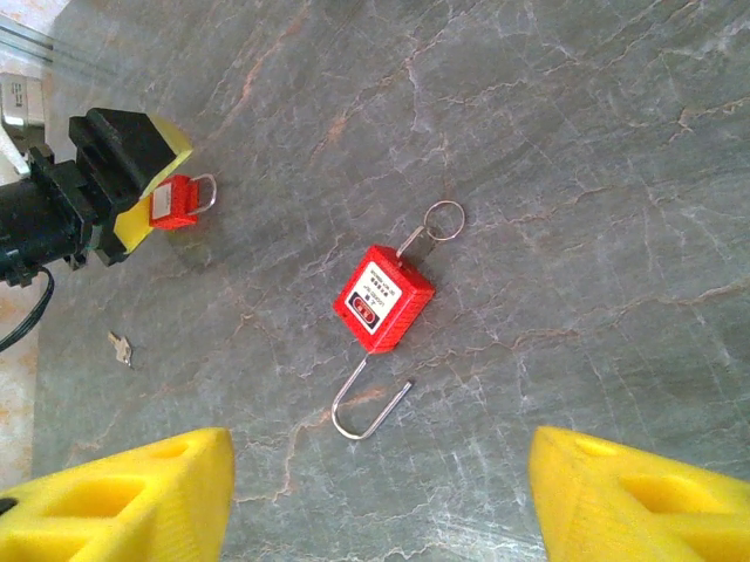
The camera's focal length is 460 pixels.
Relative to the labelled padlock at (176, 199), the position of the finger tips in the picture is lower.
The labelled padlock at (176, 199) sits 0.34m from the gripper's fingertips.
